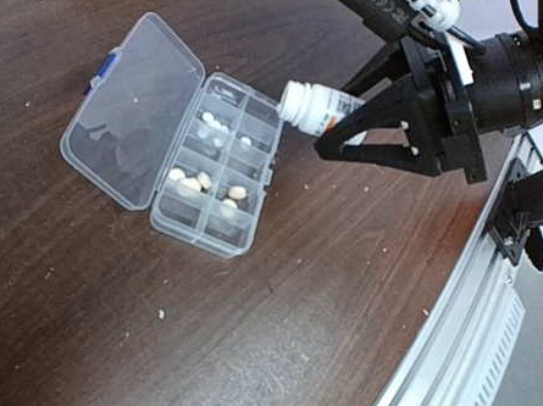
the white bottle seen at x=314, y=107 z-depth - 24.0 cm
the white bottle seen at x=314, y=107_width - 3.9 cm
